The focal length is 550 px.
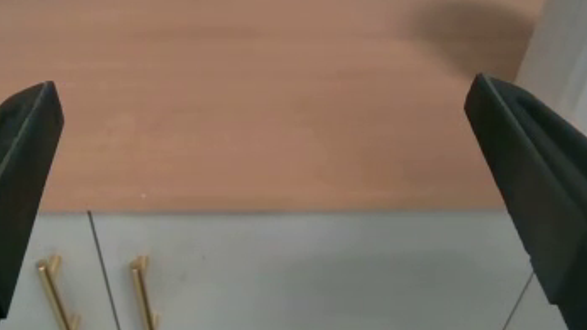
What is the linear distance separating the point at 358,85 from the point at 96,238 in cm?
28.8

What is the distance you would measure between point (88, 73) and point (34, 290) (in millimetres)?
219

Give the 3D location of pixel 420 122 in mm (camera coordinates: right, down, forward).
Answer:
(113, -40, 516)

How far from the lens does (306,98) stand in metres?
0.533

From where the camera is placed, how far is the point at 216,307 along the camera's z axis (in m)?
0.556

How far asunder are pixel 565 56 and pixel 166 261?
0.377 m

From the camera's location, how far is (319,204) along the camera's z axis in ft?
1.445

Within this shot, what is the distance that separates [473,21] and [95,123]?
459 millimetres

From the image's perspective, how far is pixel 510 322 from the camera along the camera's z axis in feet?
2.063

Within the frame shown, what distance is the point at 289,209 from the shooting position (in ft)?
1.443

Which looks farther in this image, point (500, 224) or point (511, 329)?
point (511, 329)

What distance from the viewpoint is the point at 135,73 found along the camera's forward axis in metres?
0.548

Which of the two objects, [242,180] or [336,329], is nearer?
[242,180]

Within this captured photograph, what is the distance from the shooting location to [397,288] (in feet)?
1.836

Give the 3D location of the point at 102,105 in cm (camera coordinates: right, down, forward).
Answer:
(-18.2, -5.7, 50.5)

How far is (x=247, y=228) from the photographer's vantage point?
0.468 m

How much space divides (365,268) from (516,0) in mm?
430

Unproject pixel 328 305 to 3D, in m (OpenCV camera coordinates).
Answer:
(0.032, 0.139, 0.570)

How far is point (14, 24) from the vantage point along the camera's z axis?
0.613 meters

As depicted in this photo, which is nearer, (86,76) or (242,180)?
(242,180)

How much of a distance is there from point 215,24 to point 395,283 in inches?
13.66
